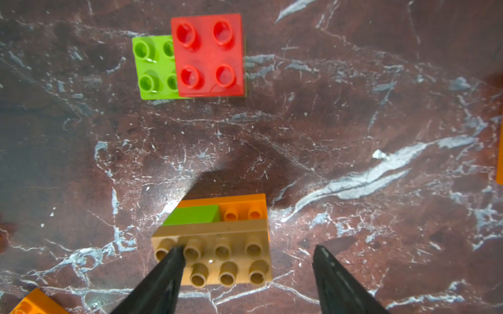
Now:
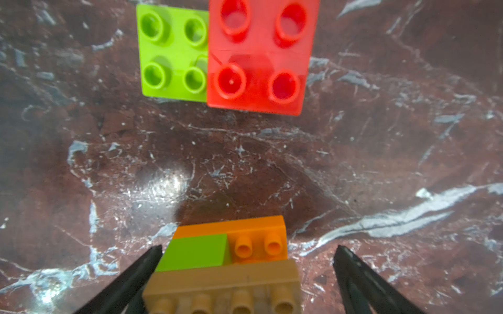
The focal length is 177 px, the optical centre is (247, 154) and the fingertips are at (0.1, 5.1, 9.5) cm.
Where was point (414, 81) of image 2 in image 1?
[346, 60]
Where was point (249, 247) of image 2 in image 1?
[235, 215]
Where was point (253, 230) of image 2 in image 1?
[239, 202]
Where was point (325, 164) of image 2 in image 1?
[288, 138]
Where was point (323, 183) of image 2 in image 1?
[289, 154]
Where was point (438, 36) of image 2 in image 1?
[358, 23]
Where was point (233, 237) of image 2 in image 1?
[223, 208]
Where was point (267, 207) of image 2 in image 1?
[247, 180]
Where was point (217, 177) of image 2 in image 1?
[203, 158]
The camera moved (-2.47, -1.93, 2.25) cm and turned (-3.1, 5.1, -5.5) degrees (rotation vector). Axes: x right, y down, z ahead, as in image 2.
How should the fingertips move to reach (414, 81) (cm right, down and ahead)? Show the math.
In image 1: (346, 60)
Lens distortion: small
With the camera's turn undone = (346, 60) rotated by (3.1, -5.1, 5.5) degrees = (337, 61)
Shift in x = 337 - 414 = -77 px
Pixels from centre = 337 - 247 = 90 px
Depth = (focal length * move right - pixels from centre * move ahead) / shift = (177 * (-2.47) - 90 * 2.25) / (-77) = (-437.19 - 202.5) / (-77) = -639.69 / (-77) = 8.3 cm
Right of the camera ~ 7.9 cm
Down from the camera ~ -3.2 cm
From the fingertips = (right, down, depth) - fingertips = (7.9, -3.2, 8.3) - (0.1, 5.1, 9.5) = (7.8, -8.3, -1.2) cm
Would closing now pinch that exact spot? no
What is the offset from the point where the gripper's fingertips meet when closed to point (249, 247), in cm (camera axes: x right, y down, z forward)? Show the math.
In image 1: (235, 215)
Lens distortion: small
With the camera's turn undone = (235, 215) rotated by (3.1, -5.1, 5.5) degrees = (214, 203)
Shift in y = 203 - 247 = -44 px
Pixels from centre = 203 - 154 = 49 px
Depth = (focal length * move down - pixels from centre * move ahead) / shift = (177 * (-1.93) - 49 * 2.25) / (-44) = (-341.61 - 110.25) / (-44) = -451.86 / (-44) = 10.3 cm
Right of the camera ~ 0.1 cm
Down from the camera ~ 5.1 cm
From the fingertips = (right, down, depth) - fingertips = (0.1, 5.1, 10.3) - (0.1, 5.1, 9.5) = (0.0, 0.0, 0.8) cm
Would closing now pinch that exact spot? maybe
